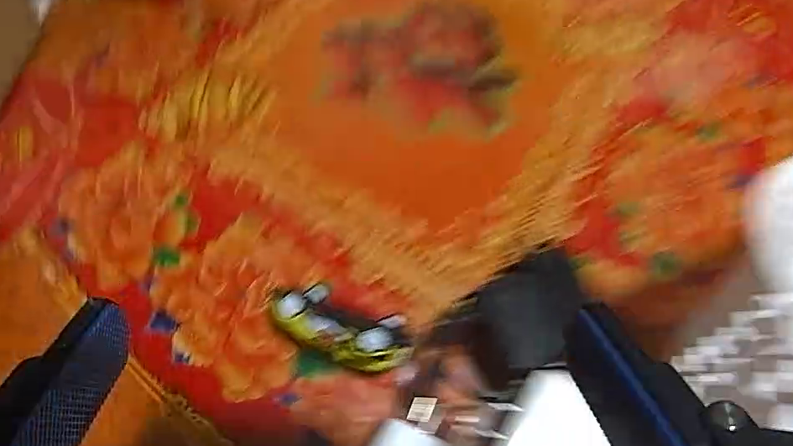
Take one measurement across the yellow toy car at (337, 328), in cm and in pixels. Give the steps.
Actual size: about 2.5 cm
Edges: (325, 357), (347, 309)
Apparent size = sqrt((347 - 325)^2 + (357 - 309)^2) = 53 px
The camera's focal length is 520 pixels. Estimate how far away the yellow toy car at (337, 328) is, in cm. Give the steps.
Distance from the camera = focal length * actual size / apparent size = 520 * 2.5 / 53 = 24.5 cm
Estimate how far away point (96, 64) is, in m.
0.388
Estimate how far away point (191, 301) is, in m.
0.260
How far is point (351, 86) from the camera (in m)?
0.334
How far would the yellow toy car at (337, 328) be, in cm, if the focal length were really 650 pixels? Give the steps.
Distance from the camera = focal length * actual size / apparent size = 650 * 2.5 / 53 = 30.7 cm
